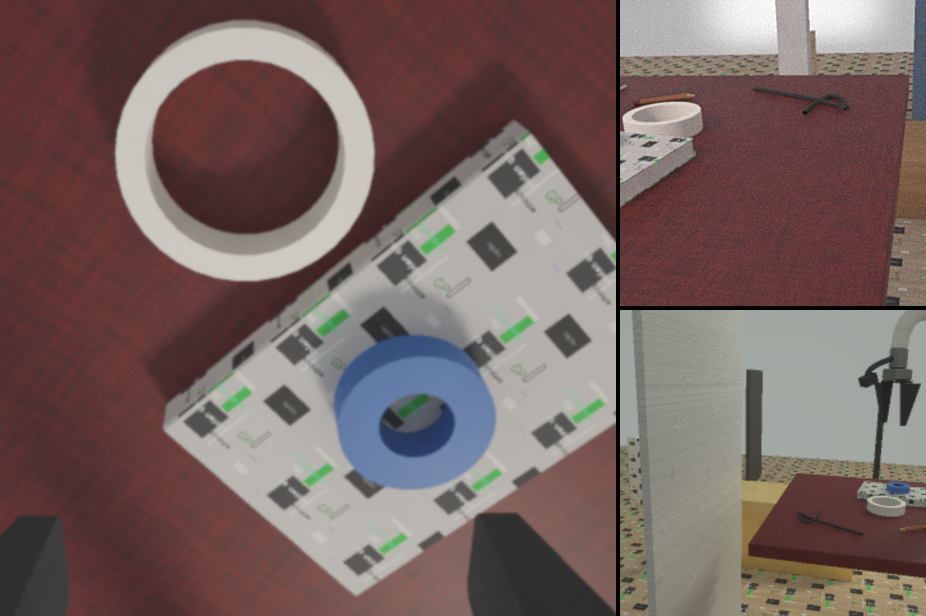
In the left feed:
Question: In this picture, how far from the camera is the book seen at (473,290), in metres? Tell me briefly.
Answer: The book seen at (473,290) is at a depth of 0.340m.

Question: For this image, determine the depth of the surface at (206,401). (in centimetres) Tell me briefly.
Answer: The surface at (206,401) appears at a camera distance of 35.5cm.

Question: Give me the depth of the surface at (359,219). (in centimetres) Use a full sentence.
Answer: Along the camera's viewing axis, the surface at (359,219) is 34.5cm out.

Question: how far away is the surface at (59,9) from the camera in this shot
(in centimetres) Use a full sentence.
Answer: In camera coordinates, the surface at (59,9) has a depth of 30.2cm.

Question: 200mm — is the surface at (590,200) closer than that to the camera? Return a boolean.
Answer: False

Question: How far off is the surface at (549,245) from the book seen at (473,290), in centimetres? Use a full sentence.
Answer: The vector from the book seen at (473,290) to the surface at (549,245) has a length of 3.5cm.

